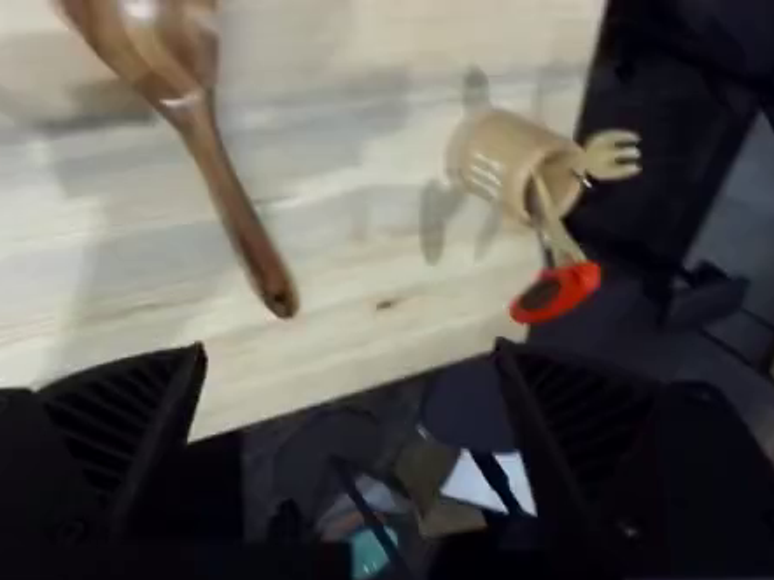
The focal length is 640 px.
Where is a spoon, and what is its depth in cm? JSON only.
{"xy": [149, 35], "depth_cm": 28.9}
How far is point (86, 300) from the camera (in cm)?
36.3
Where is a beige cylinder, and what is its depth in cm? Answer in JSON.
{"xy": [503, 149], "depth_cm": 40.4}
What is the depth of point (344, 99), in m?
0.373
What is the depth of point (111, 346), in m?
0.385
